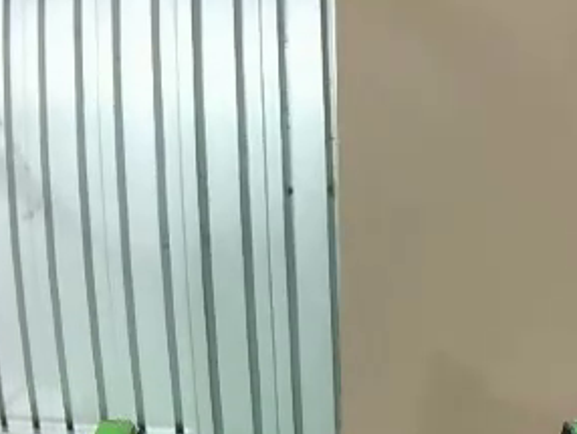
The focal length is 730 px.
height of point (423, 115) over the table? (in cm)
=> Its height is 0.0 cm.
